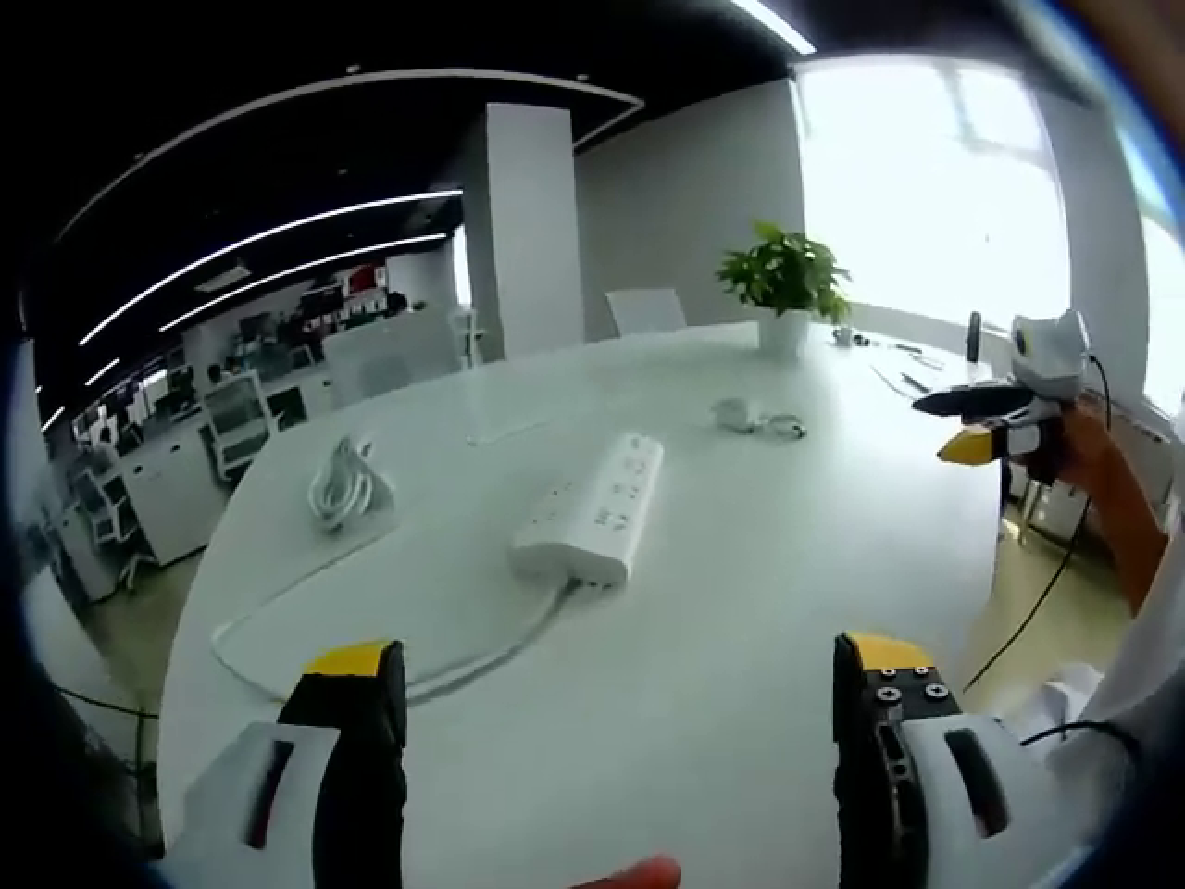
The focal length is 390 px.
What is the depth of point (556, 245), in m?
2.605
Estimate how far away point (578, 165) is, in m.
3.089
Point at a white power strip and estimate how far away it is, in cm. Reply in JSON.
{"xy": [582, 532], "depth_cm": 27.3}
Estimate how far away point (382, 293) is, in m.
4.119
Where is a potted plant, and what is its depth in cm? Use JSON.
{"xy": [787, 276], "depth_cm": 80.1}
